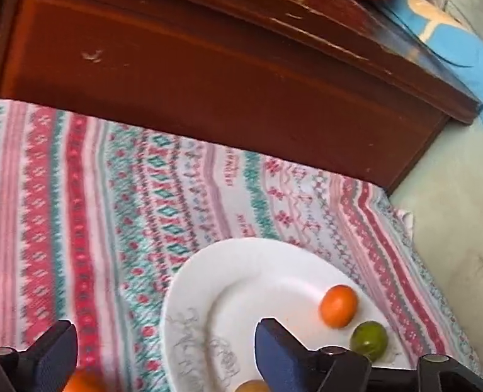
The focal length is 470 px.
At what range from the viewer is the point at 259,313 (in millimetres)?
319

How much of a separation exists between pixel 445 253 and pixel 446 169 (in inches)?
3.72

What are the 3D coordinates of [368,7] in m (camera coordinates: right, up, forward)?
(0.174, 0.248, 0.575)

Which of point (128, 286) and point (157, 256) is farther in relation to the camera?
point (157, 256)

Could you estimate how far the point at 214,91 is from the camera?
0.385 m

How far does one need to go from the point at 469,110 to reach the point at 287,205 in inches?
9.47

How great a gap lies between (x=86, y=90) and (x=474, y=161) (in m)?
0.403

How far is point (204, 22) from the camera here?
1.106ft

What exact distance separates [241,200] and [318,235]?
3.28 inches

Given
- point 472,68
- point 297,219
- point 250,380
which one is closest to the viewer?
point 250,380

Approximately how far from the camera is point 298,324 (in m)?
0.330

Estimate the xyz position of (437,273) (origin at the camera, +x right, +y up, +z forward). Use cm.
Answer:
(22.2, -8.3, 49.2)

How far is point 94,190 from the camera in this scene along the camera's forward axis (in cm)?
32.4

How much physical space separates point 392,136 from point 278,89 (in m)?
0.158

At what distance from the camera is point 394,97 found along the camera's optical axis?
0.443 metres

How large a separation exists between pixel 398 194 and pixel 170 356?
403 mm

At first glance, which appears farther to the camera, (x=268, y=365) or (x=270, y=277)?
(x=270, y=277)

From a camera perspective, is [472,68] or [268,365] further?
[472,68]

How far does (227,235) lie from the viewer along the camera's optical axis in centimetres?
36.5

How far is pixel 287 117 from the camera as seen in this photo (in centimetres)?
42.7

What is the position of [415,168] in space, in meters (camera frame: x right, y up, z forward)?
(0.214, 0.035, 0.546)

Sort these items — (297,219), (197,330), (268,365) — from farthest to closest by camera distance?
(297,219), (197,330), (268,365)

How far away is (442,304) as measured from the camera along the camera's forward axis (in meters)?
0.438
